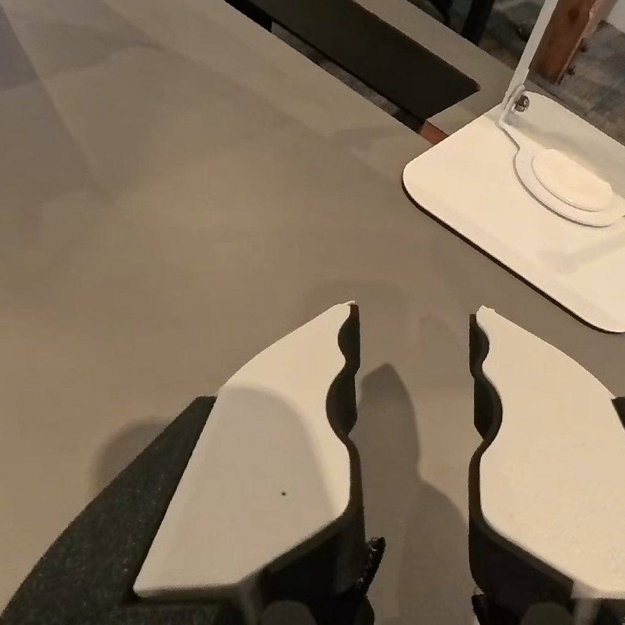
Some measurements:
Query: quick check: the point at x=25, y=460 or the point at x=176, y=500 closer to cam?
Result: point at x=176, y=500
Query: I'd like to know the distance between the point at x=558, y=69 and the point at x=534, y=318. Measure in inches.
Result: 93
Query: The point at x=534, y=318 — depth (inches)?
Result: 10
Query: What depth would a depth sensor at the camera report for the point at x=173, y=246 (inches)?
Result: 9
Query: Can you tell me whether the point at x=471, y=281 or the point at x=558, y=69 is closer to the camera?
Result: point at x=471, y=281
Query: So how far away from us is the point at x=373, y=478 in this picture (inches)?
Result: 7
